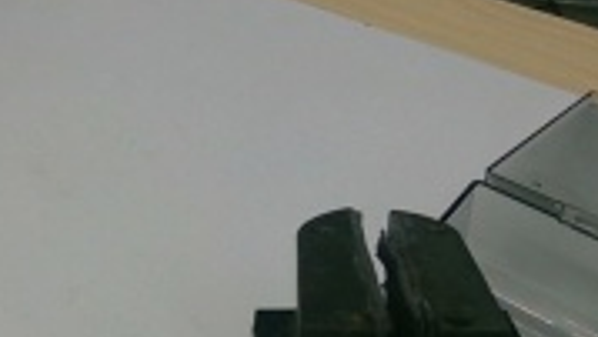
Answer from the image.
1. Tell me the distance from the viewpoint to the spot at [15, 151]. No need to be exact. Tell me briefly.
About 34 cm from the camera.
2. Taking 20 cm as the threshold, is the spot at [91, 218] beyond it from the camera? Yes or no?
Yes.
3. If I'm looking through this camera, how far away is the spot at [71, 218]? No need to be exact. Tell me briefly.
About 31 cm from the camera.
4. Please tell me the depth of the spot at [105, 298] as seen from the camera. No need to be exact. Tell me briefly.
About 27 cm.
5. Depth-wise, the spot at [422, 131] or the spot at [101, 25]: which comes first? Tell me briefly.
the spot at [422, 131]
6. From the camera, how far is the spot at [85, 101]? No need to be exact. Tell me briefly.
I'd say 37 cm.
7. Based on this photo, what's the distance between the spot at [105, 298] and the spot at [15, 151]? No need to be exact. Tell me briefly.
It comes to 11 cm.
